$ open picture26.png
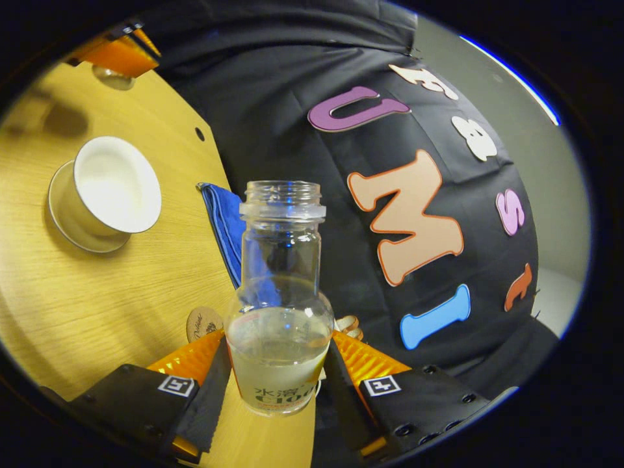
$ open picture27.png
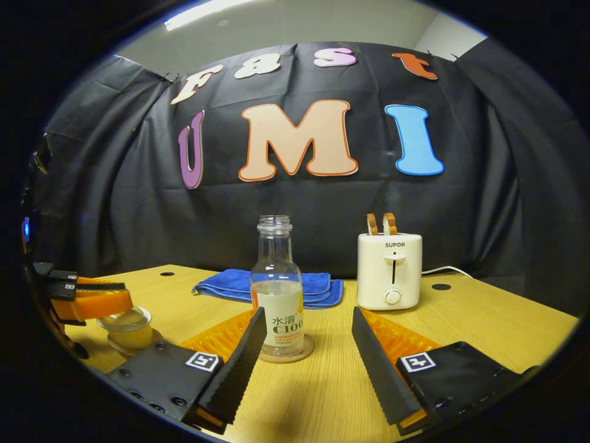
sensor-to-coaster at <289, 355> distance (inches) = 7.9
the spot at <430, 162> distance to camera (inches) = 18.5
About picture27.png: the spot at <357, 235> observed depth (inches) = 21.6
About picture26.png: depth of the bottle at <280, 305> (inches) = 3.4
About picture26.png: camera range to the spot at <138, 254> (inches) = 7.1
